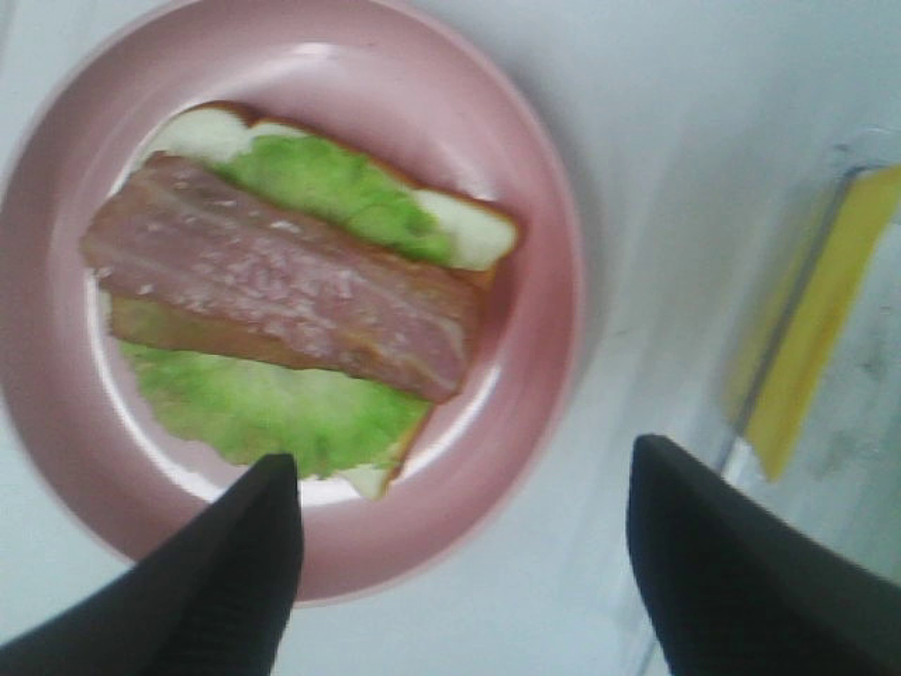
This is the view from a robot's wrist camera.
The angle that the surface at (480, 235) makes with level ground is 11°.
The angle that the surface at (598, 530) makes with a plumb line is 90°.
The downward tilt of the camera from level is 80°.
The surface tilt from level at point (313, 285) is 4°.
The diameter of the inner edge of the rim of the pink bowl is 0.199 metres.
